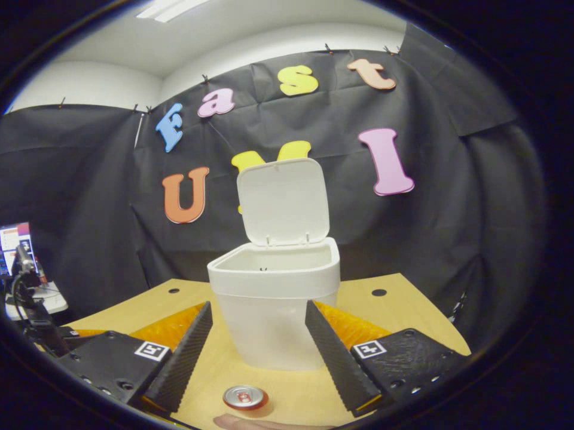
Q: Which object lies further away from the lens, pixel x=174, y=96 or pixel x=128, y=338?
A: Pixel x=174, y=96.
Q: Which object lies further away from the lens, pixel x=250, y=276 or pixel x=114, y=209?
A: Pixel x=114, y=209.
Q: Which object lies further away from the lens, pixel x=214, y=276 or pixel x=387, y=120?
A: Pixel x=387, y=120.
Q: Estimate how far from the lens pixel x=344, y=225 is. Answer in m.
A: 0.703 meters.
